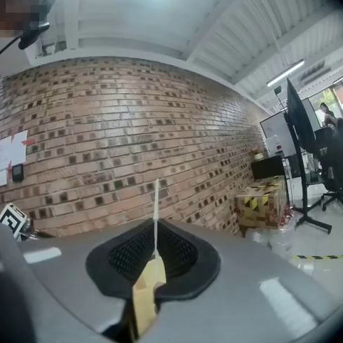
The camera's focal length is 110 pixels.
the surface at (x=127, y=99)/the surface at (x=71, y=105) closer to camera: surface at (x=71, y=105)
point-to-point distance the surface at (x=212, y=182)–the surface at (x=62, y=123) (centimetres): 116.2
line length the surface at (x=184, y=205) to the surface at (x=187, y=220) (centimetres): 11.0
the surface at (x=212, y=182) z distance from camera (centimetres): 89.3
